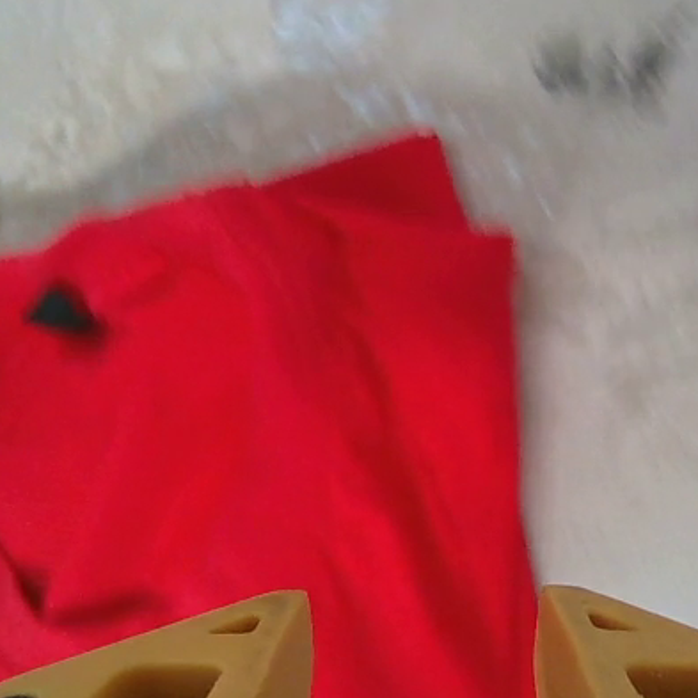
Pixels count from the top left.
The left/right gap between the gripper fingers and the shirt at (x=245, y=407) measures 0.04 m to the left.
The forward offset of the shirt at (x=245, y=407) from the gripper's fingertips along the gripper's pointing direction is 0.08 m.
